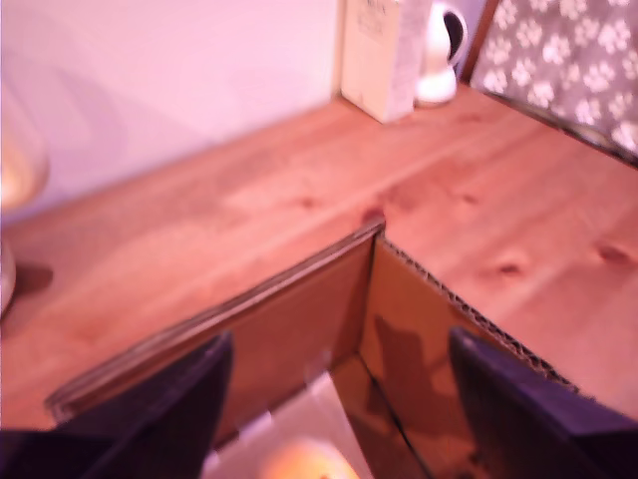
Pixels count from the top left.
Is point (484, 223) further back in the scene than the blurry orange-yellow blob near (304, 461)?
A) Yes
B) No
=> A
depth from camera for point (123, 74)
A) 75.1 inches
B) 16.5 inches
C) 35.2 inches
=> B
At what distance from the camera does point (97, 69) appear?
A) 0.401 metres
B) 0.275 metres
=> A
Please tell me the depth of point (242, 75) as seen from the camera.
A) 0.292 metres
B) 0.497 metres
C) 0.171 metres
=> B
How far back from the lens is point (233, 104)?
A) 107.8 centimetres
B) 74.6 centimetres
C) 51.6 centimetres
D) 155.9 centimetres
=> C
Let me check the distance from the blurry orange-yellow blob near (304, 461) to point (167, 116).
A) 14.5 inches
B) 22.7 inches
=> A
